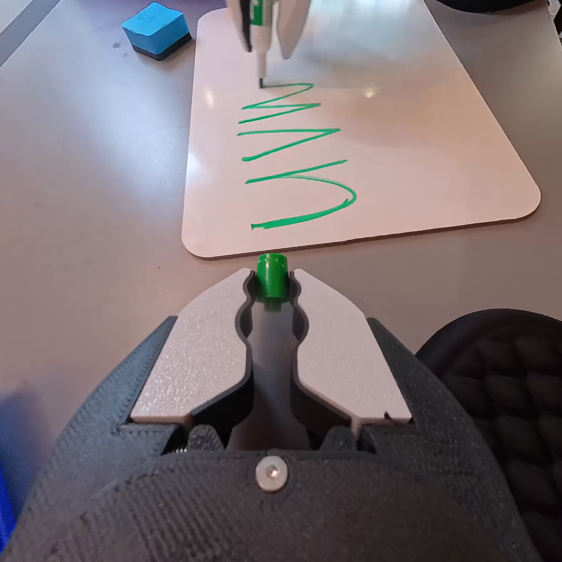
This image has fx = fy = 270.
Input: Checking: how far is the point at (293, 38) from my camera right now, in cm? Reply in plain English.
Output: The point at (293, 38) lies at roughly 21.5cm from the camera.
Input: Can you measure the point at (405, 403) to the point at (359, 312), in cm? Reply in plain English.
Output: From the point at (405, 403) to the point at (359, 312) it is 3.6cm.
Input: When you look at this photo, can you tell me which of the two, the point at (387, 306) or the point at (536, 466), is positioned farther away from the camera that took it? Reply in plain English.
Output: Depth comparison of the point at (387, 306) and the point at (536, 466): the farther is the point at (387, 306).
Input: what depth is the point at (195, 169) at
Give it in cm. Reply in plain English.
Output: The point at (195, 169) has a depth from the camera of 21.0cm.
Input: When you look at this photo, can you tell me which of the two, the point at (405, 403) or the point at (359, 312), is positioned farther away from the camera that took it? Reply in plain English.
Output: Between the point at (405, 403) and the point at (359, 312), the object deeper in the scene is the point at (359, 312).
